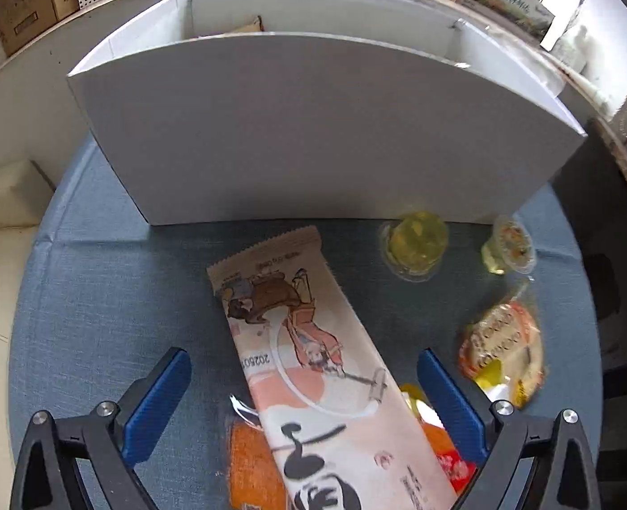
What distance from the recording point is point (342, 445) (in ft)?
0.266

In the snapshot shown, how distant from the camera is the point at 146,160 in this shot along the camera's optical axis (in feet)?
0.370

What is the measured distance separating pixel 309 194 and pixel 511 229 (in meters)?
0.150

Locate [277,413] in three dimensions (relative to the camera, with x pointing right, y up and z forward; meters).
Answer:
(-0.013, -0.058, 0.089)

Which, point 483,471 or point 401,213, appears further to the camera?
point 401,213

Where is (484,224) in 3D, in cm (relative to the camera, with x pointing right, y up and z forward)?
(14.5, 2.8, 20.1)

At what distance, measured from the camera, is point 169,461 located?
0.104 metres

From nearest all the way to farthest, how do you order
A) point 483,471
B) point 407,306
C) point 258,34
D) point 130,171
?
point 483,471 < point 258,34 < point 130,171 < point 407,306

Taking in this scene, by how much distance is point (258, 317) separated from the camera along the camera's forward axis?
12.2 cm

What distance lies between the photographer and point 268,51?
7.6 centimetres

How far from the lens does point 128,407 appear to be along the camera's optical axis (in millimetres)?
61

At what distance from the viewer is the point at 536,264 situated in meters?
0.193

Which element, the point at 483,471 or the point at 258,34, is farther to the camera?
the point at 258,34

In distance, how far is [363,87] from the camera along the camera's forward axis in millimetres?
93

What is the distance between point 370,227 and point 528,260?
0.410 ft

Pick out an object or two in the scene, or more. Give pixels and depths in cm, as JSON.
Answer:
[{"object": "orange cake pack", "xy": [255, 475], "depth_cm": 9.6}, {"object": "white box", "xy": [320, 126], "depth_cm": 11.1}, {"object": "long pink-and-cream packet", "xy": [334, 385], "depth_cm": 9.9}, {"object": "round bread pack", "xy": [501, 354], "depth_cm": 13.3}]

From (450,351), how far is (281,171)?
147 mm
